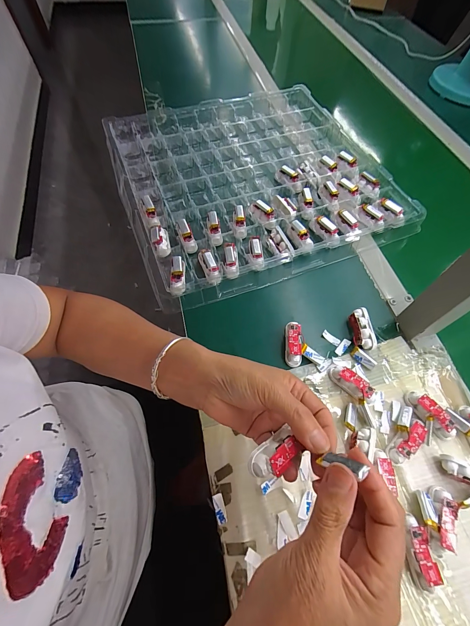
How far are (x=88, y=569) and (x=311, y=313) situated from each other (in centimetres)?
38.8

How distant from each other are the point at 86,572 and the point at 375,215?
0.61m

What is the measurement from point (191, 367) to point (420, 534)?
275 mm

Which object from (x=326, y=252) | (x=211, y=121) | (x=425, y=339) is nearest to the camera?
(x=425, y=339)

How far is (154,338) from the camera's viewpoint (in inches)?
11.27

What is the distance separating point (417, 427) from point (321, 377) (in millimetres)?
117

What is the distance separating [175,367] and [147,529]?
0.842ft

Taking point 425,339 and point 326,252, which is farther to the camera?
point 326,252

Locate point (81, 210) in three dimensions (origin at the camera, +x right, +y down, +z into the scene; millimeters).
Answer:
(-885, -593, 1642)

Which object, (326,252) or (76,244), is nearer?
(326,252)

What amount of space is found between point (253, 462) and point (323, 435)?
0.06 metres

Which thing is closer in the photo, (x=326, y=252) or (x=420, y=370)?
(x=420, y=370)

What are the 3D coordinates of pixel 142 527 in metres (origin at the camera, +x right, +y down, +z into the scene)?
(-0.116, 0.272, 0.349)

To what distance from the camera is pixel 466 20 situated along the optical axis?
1.56m

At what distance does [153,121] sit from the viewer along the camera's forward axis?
583 mm

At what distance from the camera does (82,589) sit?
10.73 inches

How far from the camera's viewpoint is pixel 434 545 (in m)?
0.26

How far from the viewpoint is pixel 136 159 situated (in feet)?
1.87

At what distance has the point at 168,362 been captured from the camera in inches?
10.42

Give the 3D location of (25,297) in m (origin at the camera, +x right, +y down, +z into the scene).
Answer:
(-0.204, -0.015, 0.278)

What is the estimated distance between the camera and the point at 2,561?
188mm

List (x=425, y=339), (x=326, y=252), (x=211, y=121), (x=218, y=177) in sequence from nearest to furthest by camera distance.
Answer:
(x=425, y=339) → (x=326, y=252) → (x=218, y=177) → (x=211, y=121)

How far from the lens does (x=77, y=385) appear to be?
42.7 centimetres
